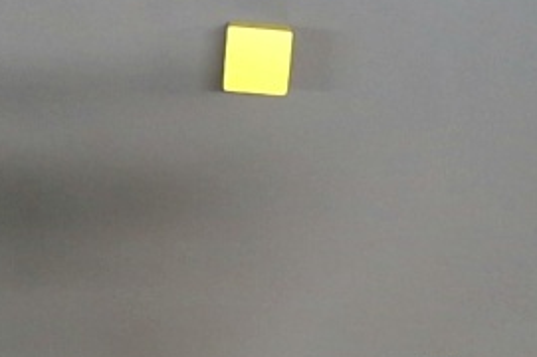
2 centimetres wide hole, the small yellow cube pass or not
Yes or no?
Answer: no
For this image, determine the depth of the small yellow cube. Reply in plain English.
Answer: Estimated at 57.4 centimetres.
